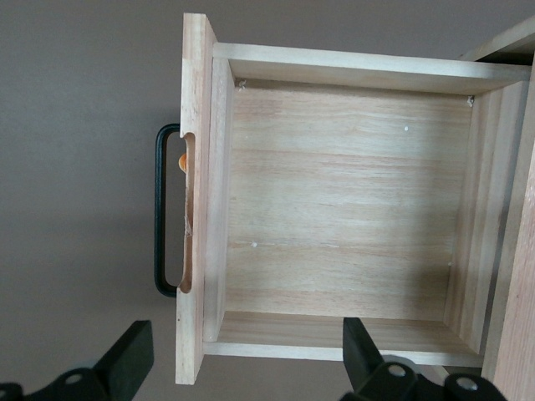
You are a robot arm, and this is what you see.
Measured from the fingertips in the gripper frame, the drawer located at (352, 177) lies 10.5 cm to the right, 5.0 cm up and 20.7 cm forward.
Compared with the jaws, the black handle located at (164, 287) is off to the left.
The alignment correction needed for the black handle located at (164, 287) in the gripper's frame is 9.1 cm to the left and 5.4 cm down.
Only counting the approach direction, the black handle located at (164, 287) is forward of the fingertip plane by 14.8 cm.
